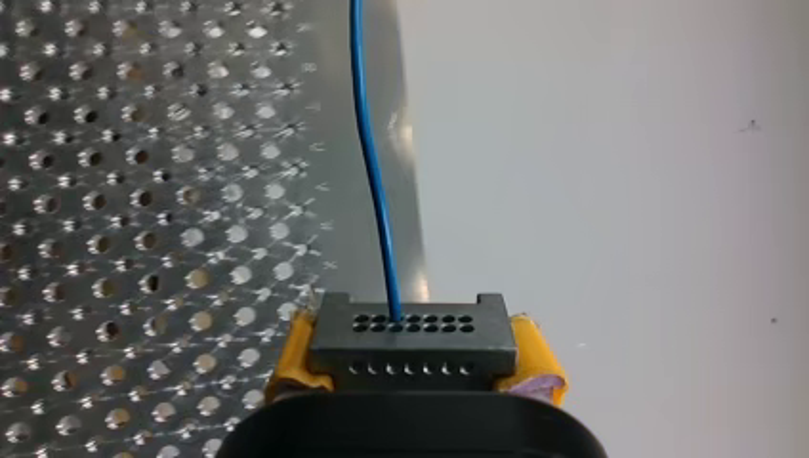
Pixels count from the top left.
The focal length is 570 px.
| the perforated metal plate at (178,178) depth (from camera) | 0.273 m. |
